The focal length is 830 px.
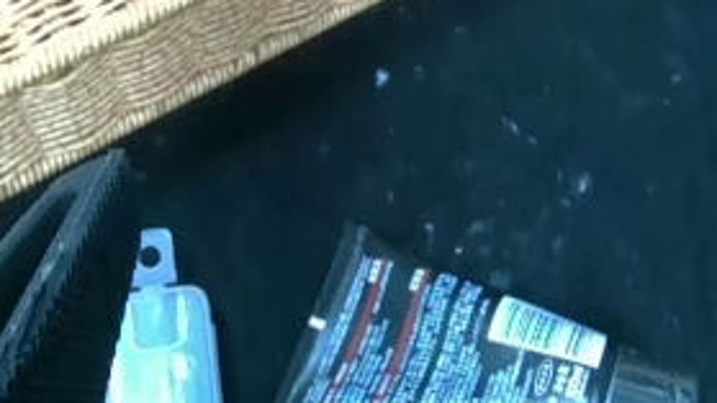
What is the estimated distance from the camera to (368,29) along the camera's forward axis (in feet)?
1.127

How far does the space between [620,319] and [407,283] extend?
0.083 m

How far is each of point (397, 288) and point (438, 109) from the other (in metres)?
0.082

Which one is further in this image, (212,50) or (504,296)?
(212,50)

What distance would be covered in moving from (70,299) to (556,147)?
26.1 centimetres

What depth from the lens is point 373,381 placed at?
27.5cm

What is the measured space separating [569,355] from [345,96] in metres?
0.136

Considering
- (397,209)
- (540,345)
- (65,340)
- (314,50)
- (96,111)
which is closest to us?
(65,340)

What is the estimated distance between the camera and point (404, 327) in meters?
0.281

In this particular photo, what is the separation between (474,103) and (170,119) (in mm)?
120

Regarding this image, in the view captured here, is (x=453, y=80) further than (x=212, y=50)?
Yes

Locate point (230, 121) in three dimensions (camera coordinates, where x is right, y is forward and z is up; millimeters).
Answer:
(-49, 322, 31)

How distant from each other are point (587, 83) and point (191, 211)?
0.554 feet

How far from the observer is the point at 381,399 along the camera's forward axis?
0.883 ft

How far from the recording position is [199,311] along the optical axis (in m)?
0.284

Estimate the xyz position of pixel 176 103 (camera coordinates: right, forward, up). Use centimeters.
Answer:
(-7.0, 32.0, 3.8)

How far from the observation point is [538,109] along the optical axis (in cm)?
33.6

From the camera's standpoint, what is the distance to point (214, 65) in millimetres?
314

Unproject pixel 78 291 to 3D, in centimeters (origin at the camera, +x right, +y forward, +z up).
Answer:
(-3.3, 9.9, -1.1)

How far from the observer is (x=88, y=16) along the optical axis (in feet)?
1.067

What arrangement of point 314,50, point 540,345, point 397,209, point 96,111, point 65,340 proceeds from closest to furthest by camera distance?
1. point 65,340
2. point 540,345
3. point 96,111
4. point 397,209
5. point 314,50

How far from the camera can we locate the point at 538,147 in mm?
330

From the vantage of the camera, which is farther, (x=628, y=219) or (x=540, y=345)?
(x=628, y=219)
